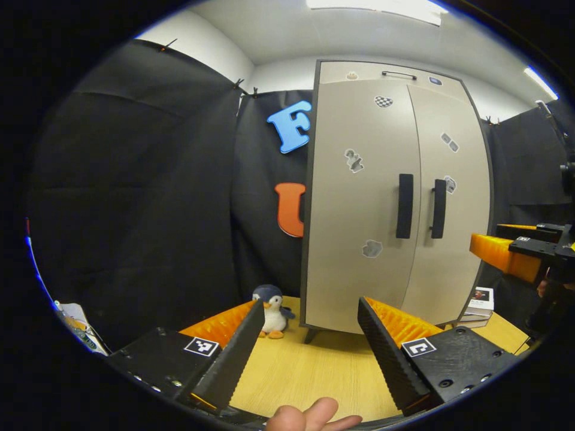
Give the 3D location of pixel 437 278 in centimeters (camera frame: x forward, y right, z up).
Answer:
(33.8, 35.9, -17.7)

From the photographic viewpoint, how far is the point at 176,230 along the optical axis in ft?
2.497

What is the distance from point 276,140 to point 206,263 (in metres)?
0.914

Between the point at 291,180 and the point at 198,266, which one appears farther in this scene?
the point at 291,180

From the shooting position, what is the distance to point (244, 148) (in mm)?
1124

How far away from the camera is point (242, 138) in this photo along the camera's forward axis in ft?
3.714

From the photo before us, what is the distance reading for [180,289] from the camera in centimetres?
73.4

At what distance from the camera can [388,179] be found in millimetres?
372

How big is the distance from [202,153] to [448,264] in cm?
112.3

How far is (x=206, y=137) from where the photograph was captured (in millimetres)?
898

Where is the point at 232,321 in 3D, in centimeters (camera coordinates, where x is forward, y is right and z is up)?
(10.7, -4.0, -7.9)

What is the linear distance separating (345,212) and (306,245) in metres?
0.130

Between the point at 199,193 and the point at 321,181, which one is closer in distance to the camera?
the point at 321,181

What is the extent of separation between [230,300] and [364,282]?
88.5 centimetres

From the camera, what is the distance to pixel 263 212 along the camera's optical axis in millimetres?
1093

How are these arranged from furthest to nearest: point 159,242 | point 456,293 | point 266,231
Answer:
point 266,231, point 159,242, point 456,293

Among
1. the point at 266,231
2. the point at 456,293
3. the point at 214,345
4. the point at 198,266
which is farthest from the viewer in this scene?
the point at 266,231

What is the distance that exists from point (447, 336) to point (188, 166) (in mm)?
1009

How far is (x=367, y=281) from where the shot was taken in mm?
399

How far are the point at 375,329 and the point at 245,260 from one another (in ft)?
3.564

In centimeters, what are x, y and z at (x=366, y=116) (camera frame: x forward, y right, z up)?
(37.9, 18.0, 27.7)

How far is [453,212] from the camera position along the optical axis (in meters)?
0.321

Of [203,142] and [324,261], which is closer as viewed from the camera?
[324,261]
